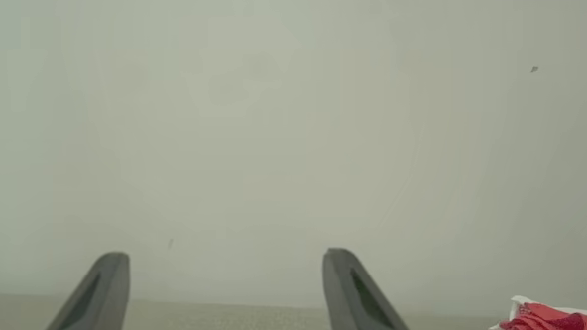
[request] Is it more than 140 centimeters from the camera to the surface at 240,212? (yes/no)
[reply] no
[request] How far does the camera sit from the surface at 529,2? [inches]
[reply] ~20.4 inches
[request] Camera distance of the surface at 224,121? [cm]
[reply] ~54.9 centimeters
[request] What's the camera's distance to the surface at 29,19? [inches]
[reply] ~21.1 inches
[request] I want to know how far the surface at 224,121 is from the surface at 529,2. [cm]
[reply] ~32.1 centimeters
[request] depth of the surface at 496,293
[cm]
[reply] ~57.3 centimeters
